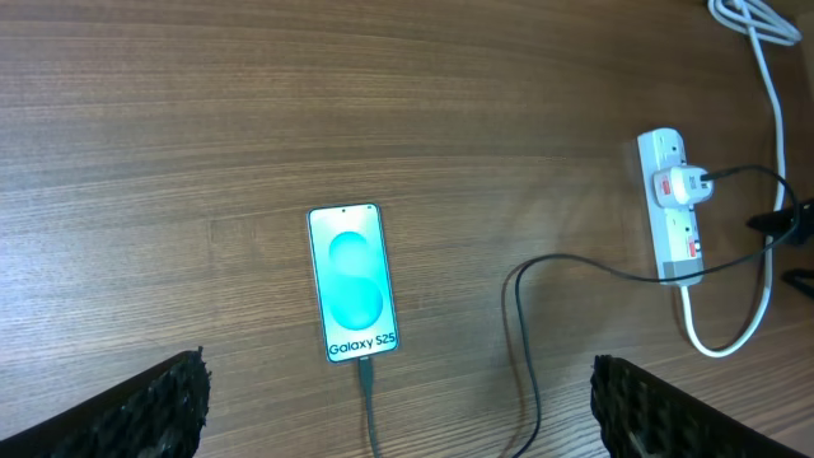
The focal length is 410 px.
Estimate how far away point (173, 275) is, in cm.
35.4
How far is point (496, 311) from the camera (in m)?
0.453
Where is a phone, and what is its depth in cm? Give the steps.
Pixel: (349, 255)
Endpoints: (341, 206), (364, 356)
Size in pixels = √((364 - 341)² + (356 - 206)²) = 152 px
True size ≈ 14.5 cm
Distance from the camera = focal length × true size / size in pixels = 410 × 14.5 / 152 = 39.1 cm
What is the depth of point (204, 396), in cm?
9.6
